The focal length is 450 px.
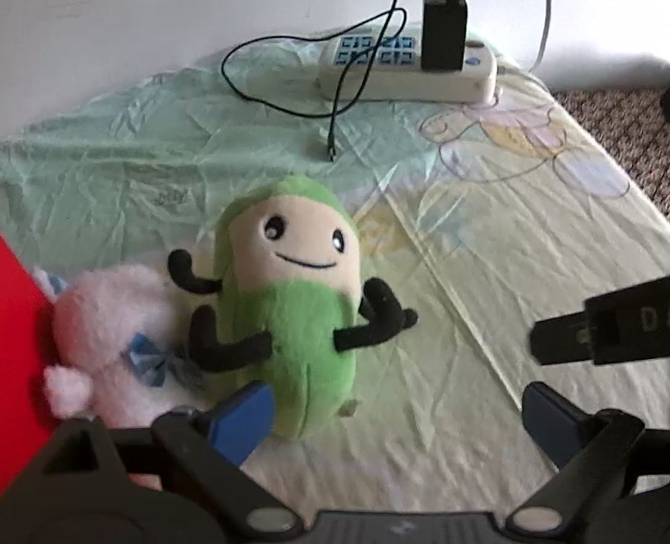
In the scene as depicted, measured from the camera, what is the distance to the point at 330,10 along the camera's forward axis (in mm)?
491

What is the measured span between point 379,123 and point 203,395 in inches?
10.65

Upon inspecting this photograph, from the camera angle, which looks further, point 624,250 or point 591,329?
point 624,250

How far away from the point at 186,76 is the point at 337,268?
1.279 ft

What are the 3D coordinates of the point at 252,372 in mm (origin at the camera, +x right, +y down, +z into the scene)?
(-35, 41, 185)

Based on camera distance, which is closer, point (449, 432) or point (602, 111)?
point (449, 432)

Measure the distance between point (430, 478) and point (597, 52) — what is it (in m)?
0.724

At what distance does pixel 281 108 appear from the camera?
380 mm

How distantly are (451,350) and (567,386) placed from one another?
67 mm

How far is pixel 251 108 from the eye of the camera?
1.339 ft

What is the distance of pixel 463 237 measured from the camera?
0.284m

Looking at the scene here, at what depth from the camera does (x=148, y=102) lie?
44.9 centimetres

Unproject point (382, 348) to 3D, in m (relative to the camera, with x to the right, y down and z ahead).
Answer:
(0.025, 0.041, 0.240)

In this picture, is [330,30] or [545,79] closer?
[330,30]

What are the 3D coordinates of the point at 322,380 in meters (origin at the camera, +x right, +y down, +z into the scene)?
(-0.006, 0.045, 0.185)

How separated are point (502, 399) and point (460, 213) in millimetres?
135

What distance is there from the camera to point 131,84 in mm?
486

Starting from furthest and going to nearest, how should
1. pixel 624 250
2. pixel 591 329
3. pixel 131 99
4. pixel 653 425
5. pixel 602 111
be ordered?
pixel 602 111 > pixel 131 99 > pixel 624 250 > pixel 653 425 > pixel 591 329

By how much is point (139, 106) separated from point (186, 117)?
0.277 ft

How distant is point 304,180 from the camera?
23.4 centimetres

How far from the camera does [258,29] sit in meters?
0.489

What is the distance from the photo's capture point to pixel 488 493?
0.184m

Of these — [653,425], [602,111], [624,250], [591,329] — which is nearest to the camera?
[591,329]
